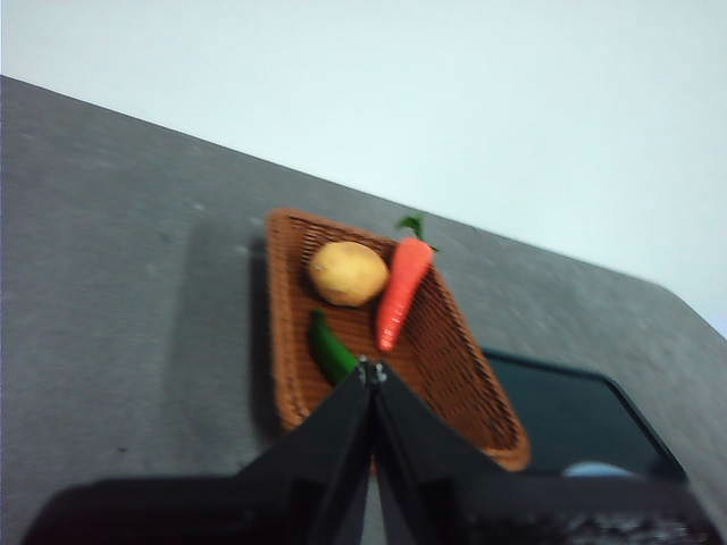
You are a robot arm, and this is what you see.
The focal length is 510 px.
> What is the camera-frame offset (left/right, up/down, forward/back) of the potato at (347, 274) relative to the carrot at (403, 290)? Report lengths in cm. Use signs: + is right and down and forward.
-5.6, -1.6, -3.3
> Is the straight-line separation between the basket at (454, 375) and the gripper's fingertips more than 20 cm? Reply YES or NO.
YES.
